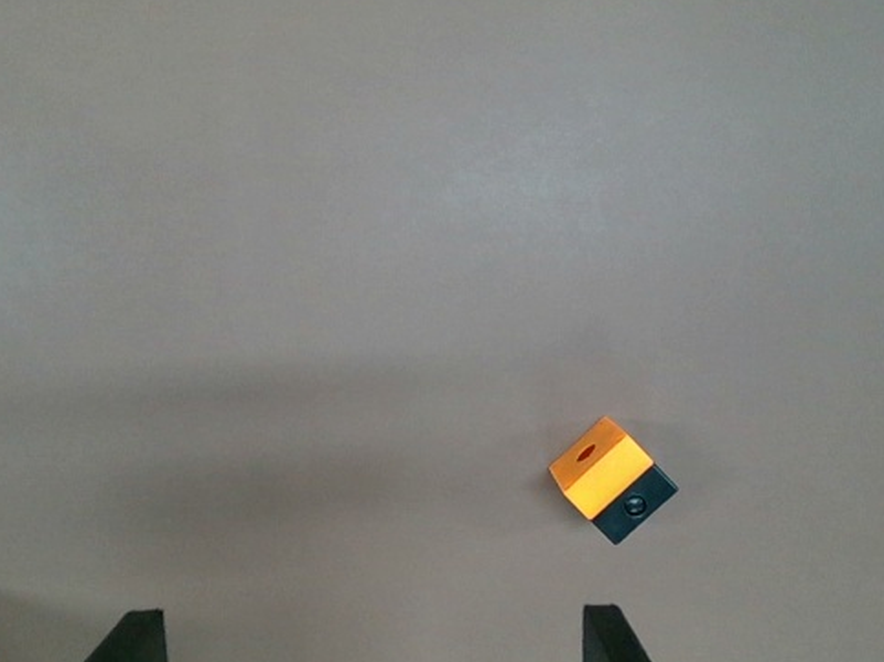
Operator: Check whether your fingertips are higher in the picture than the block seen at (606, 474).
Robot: no
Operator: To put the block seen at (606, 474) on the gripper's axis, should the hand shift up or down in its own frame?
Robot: down
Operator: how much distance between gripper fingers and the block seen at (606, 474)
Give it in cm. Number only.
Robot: 43.8
